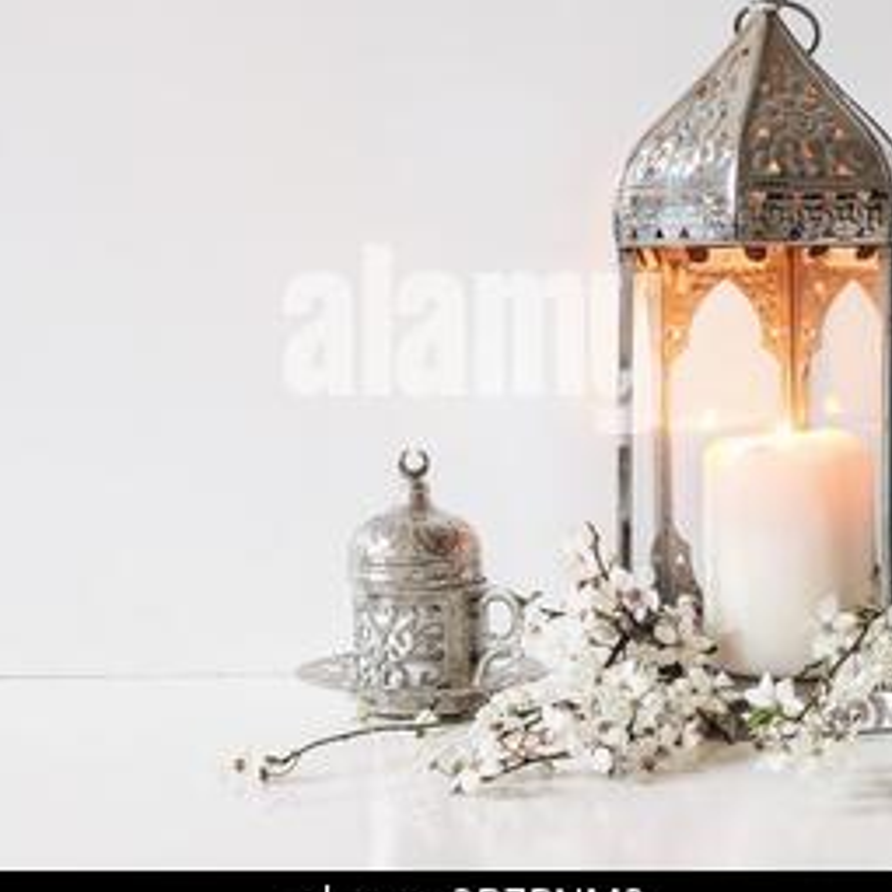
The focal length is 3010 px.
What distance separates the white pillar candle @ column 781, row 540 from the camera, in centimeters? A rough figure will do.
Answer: It's roughly 133 centimeters from the lens.
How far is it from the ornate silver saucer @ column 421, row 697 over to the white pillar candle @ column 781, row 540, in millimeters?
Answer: Roughly 176 millimeters.
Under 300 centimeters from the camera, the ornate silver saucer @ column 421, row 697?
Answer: yes
